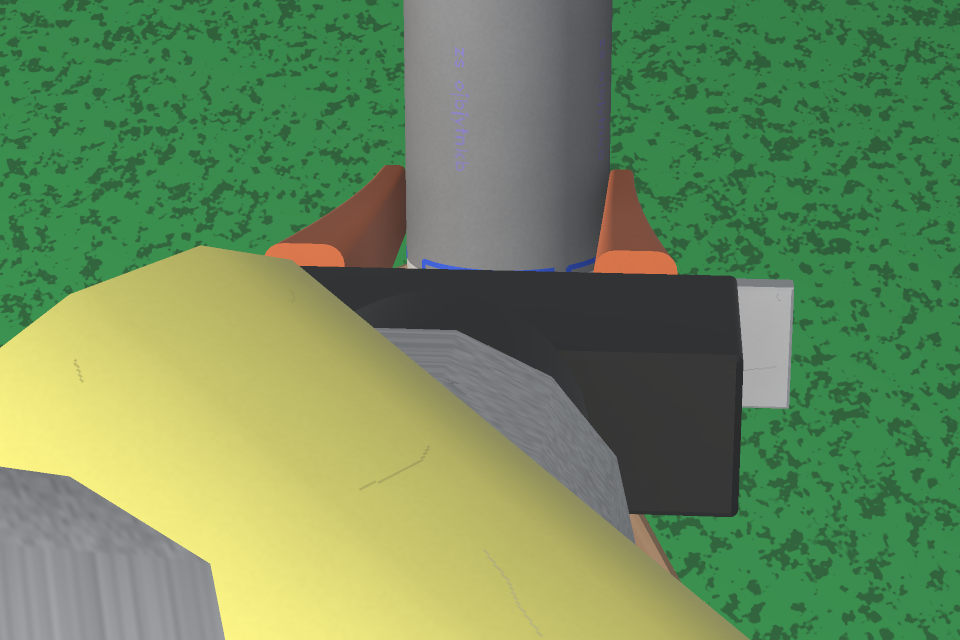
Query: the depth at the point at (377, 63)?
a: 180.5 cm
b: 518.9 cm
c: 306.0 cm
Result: a
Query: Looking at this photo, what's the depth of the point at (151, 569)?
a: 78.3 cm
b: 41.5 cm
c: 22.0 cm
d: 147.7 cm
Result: c
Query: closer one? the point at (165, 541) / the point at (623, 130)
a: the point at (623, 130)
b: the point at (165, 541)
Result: b
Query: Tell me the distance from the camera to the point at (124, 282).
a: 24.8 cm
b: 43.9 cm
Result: a
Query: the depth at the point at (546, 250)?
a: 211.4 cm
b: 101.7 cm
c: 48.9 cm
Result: c
